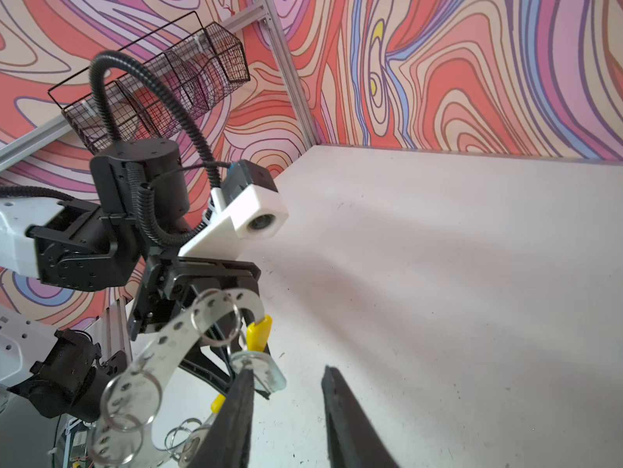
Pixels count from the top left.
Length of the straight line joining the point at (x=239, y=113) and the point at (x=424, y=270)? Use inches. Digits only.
24.7
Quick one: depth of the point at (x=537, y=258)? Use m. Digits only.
0.351
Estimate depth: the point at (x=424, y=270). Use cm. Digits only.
39.1
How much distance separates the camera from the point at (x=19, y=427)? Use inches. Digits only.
17.4
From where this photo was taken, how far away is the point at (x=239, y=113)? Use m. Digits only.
0.735
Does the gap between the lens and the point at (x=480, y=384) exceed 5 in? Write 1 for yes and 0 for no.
1
